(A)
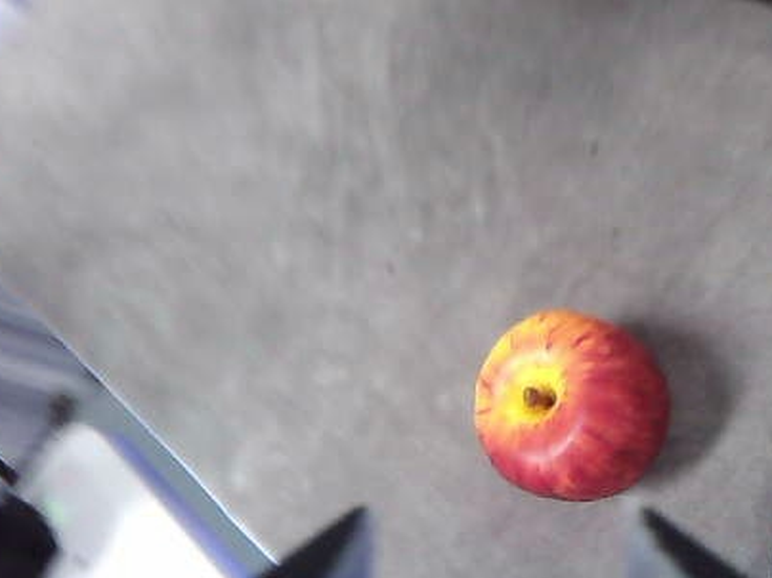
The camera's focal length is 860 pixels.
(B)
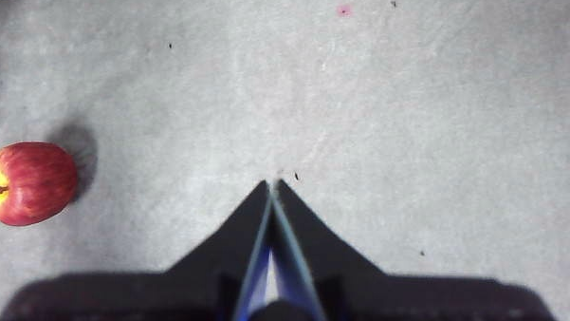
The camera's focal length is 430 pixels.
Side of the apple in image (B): left.
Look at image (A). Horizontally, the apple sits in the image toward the right.
